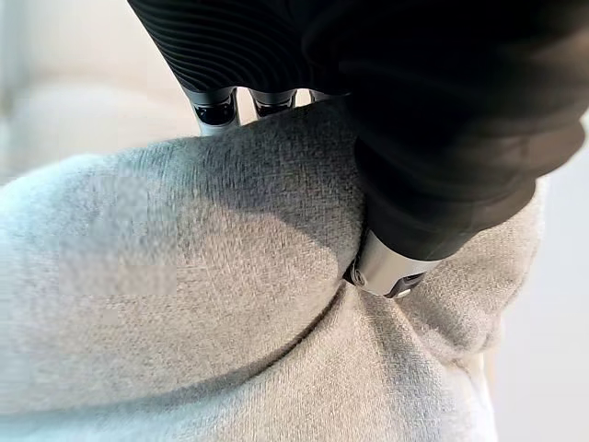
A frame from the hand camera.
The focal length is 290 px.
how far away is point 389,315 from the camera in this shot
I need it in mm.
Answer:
About 107 millimetres
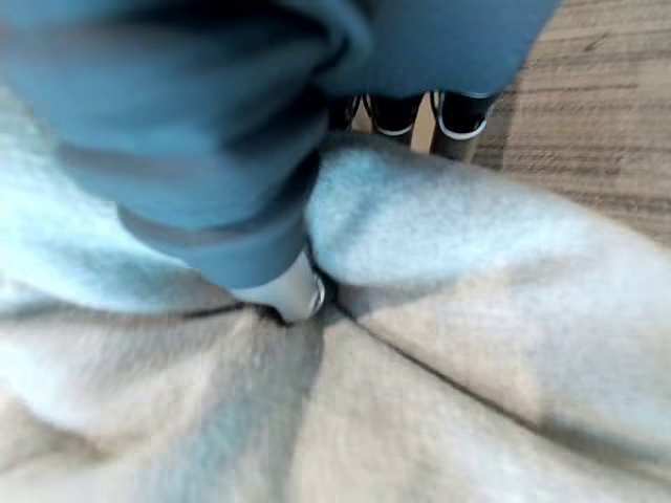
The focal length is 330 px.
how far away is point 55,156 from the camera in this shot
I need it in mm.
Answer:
About 59 millimetres
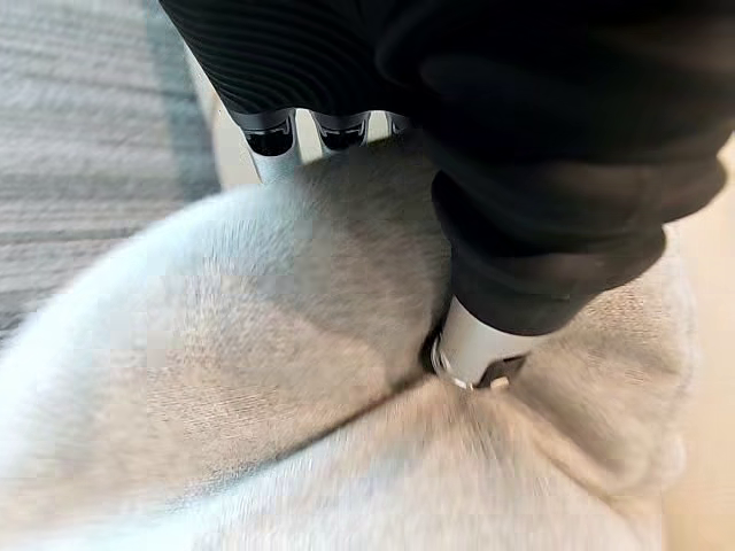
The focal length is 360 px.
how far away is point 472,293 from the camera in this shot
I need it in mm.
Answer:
About 70 millimetres
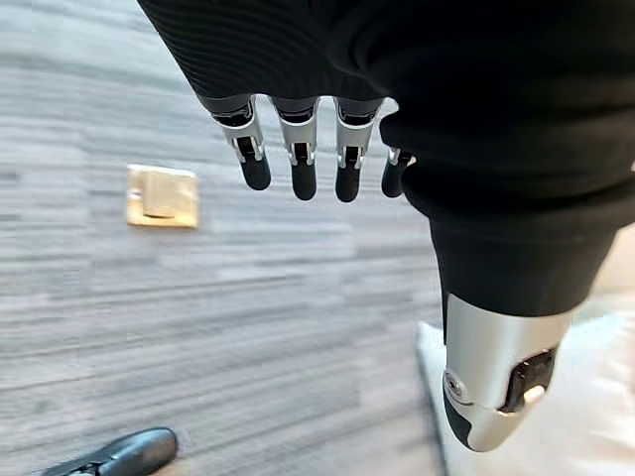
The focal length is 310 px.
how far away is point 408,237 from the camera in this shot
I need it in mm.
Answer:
About 821 millimetres
